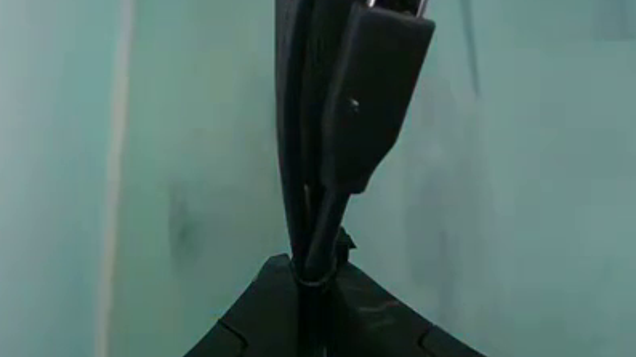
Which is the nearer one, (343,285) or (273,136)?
(343,285)

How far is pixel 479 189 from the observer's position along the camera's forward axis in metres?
0.14

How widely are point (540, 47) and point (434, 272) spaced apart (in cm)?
6.8

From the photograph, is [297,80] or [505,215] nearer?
[297,80]

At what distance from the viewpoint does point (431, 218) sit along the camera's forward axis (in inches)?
5.67

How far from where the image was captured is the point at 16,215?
0.14 metres

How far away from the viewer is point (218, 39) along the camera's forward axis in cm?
14.6

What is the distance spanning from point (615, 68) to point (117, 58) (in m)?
0.14

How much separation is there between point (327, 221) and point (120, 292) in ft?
0.25

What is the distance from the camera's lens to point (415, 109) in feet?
0.48

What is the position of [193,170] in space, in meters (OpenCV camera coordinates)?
(-0.035, -0.002, 0.142)

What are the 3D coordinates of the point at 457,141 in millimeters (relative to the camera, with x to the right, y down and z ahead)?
(37, -10, 146)

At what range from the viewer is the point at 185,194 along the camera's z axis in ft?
0.47

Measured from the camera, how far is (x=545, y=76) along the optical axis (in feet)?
0.49

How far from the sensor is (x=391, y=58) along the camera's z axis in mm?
81

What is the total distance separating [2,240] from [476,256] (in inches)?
5.20
